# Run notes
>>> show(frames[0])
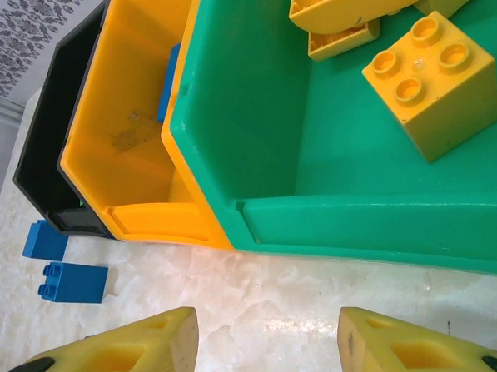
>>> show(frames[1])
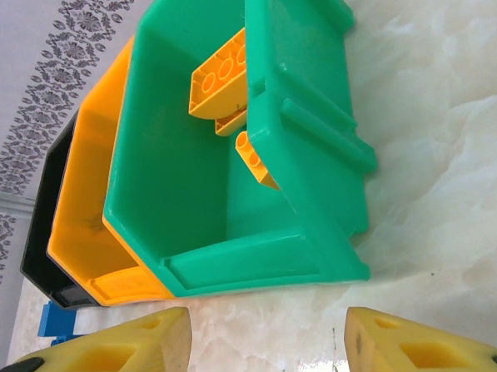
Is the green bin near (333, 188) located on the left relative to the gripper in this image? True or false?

false

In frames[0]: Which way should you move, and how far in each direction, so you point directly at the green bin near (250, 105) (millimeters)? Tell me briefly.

8mm to the left and 46mm up in the gripper frame.

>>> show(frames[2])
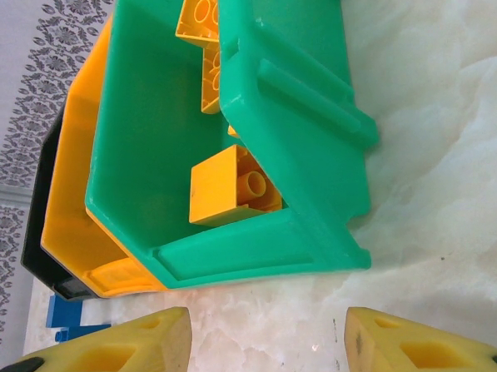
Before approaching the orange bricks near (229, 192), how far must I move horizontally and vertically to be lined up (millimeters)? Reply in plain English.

Needs 17mm to the left and 10mm up to point at the orange bricks near (229, 192).

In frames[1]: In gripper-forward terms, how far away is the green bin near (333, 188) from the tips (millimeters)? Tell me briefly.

46mm or so.

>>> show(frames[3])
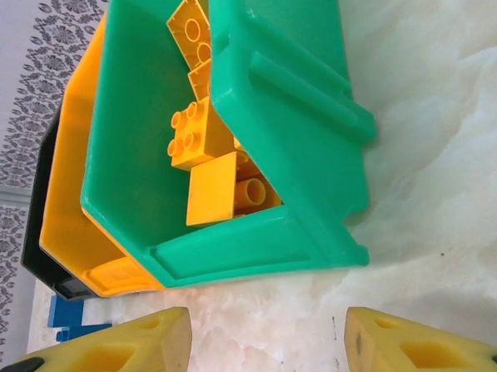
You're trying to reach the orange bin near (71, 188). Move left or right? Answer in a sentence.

For the orange bin near (71, 188), it's left.

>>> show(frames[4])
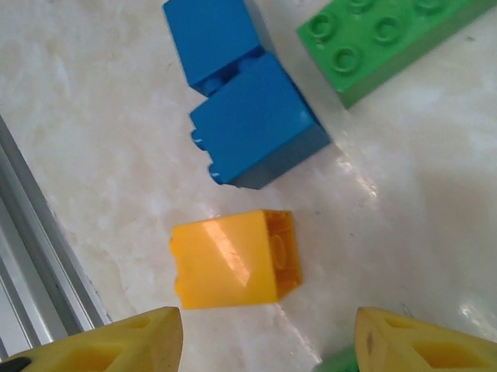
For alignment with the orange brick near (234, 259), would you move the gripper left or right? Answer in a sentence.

For the orange brick near (234, 259), it's left.

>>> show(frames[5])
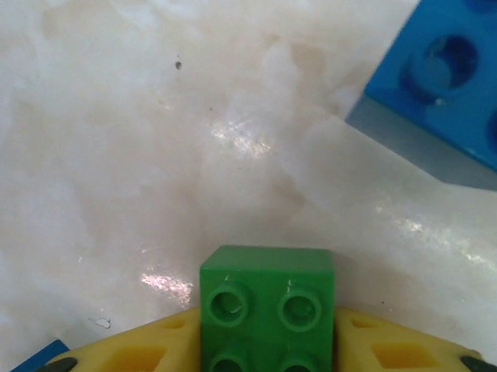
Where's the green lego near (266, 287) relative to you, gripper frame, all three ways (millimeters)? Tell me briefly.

1mm to the left, 21mm up and 9mm back from the fingertips.

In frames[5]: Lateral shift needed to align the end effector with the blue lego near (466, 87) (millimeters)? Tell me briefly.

Estimate: 27mm to the right.

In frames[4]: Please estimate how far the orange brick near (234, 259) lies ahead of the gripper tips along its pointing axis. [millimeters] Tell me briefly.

Around 25mm to go.

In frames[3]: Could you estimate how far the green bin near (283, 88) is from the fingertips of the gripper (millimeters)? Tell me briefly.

66mm in a straight line.

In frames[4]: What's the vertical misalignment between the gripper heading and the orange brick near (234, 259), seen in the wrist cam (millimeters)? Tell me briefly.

5mm up in the wrist view.

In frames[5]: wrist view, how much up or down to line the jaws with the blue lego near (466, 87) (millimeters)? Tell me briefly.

Roughly 67mm up.

